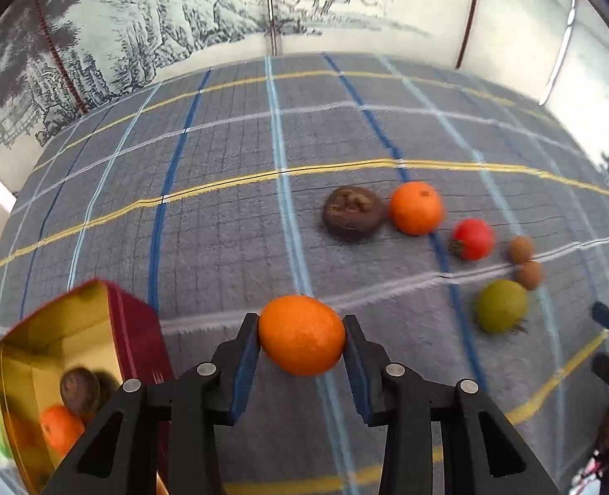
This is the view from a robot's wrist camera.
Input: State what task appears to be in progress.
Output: The gripper seems to be sorting fruit, moving pieces between the cloth and a box.
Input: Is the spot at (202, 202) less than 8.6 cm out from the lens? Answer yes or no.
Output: no
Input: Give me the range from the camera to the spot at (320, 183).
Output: about 19.5 cm
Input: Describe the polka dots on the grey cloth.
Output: The cloth has a plaid pattern, not polka dots.
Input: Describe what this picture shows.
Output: A black two-fingered gripper holds an orange fruit above a grey plaid cloth with several other small fruits on it, beside a dark red box with a gold interior that also holds fruit.
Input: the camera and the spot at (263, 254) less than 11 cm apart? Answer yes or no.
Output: no
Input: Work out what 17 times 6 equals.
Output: 17 times 6 equals 102.
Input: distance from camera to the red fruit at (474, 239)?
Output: about 14.3 cm
